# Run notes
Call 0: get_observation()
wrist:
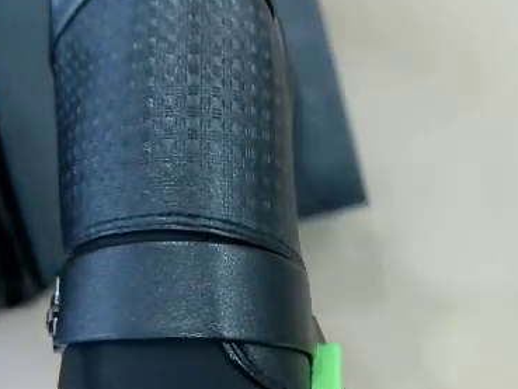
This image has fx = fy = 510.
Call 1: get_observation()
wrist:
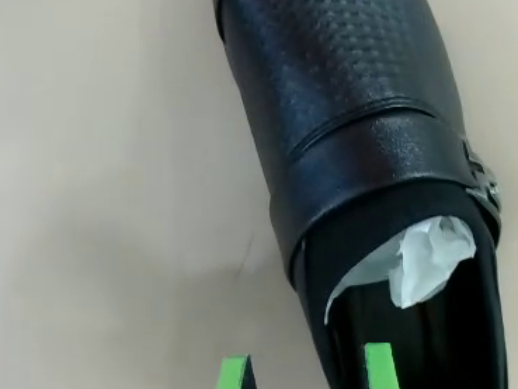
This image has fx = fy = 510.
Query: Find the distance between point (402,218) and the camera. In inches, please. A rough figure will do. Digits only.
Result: 5
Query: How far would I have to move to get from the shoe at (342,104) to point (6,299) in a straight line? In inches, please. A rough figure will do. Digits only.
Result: 8
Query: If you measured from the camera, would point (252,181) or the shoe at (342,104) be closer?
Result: shoe at (342,104)
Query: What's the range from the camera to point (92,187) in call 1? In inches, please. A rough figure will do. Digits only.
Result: 9
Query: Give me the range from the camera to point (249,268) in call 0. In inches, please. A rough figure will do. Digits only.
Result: 4
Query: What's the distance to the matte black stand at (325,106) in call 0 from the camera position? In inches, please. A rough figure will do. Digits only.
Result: 11
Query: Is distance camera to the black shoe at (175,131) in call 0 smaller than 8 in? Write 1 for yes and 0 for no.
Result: 1
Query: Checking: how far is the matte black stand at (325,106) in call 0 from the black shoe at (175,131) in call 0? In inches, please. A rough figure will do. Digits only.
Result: 7
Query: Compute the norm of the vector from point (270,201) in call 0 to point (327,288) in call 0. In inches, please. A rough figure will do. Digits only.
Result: 9
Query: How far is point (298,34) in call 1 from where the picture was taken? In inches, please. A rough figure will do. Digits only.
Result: 6
